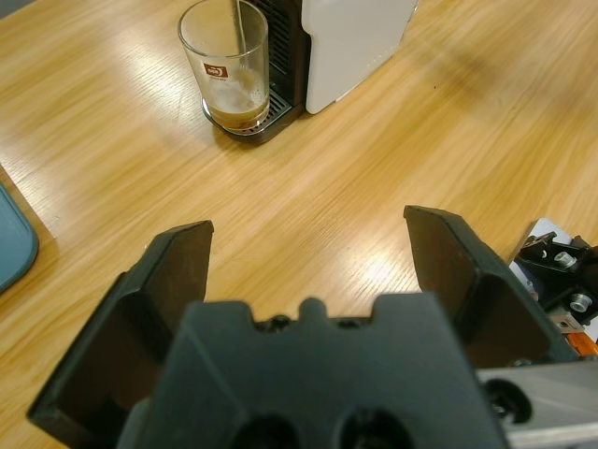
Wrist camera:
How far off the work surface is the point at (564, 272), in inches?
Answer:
about 1.6 inches
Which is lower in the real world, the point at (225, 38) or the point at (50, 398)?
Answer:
the point at (225, 38)
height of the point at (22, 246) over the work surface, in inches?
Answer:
about 0.0 inches
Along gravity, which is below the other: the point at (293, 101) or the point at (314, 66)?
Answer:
the point at (293, 101)
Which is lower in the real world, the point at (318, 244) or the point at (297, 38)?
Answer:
the point at (318, 244)
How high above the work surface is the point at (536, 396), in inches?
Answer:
about 8.7 inches
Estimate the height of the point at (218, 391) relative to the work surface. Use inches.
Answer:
about 8.5 inches
